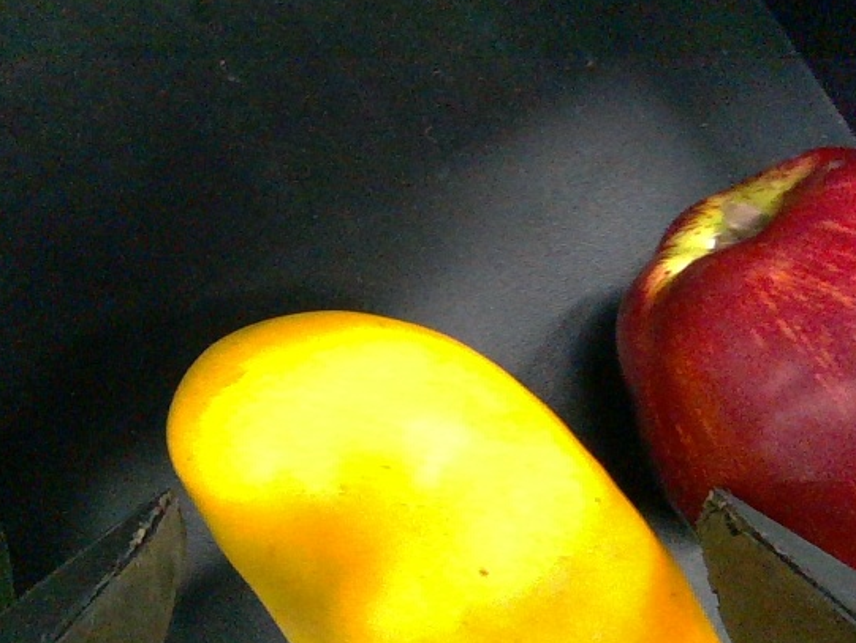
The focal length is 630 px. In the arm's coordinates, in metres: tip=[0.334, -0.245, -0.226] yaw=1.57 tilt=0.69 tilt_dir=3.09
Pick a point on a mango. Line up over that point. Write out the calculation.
Mango: pixel (424, 563)
Where the gripper would land: (426, 503)
Gap right in the picture ≈ -0.002 m
Gap up in the picture ≈ -0.009 m
Picture right, in the arm's axes = (cos(yaw), sin(yaw)) = (cos(1.57), sin(1.57)) = (0.001, 1.000)
Picture up, in the arm's axes = (-sin(yaw), cos(yaw)) = (-1.000, 0.001)
Move = gap right × picture right + gap up × picture up = -0.002 × (0.001, 1.000) + (-0.009) × (-1.000, 0.001) = (0.009, -0.002) m
New position = tip + move = (0.334, -0.245) + (0.009, -0.002) = (0.343, -0.247) m
Distance to move = √(0.009² + (-0.002)²) = 0.009 m
Lined up before moving (within 0.02 m)? 0.009 < 0.02, so yes
